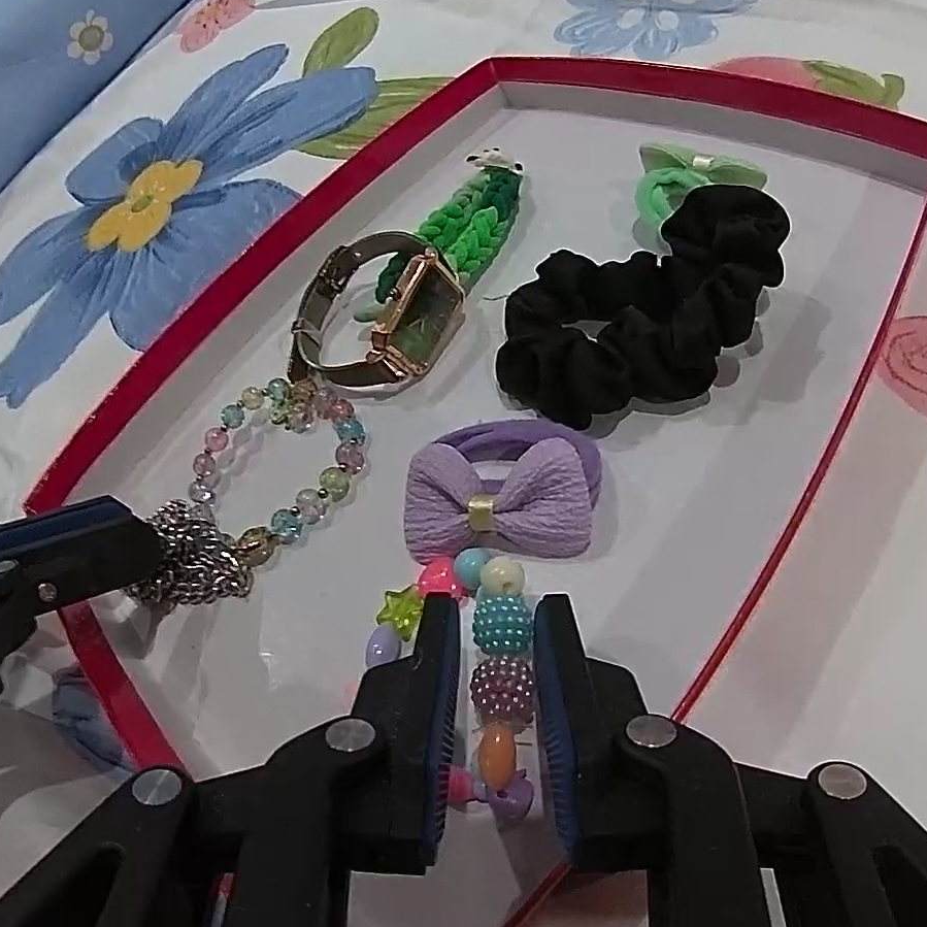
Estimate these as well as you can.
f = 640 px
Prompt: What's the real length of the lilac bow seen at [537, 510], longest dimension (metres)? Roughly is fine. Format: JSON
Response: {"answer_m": 0.05}

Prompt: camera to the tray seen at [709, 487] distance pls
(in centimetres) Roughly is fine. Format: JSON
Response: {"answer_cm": 15}

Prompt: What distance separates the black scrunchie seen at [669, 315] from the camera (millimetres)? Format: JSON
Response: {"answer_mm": 162}

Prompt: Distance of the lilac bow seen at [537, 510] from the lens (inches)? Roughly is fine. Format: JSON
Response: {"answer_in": 6}

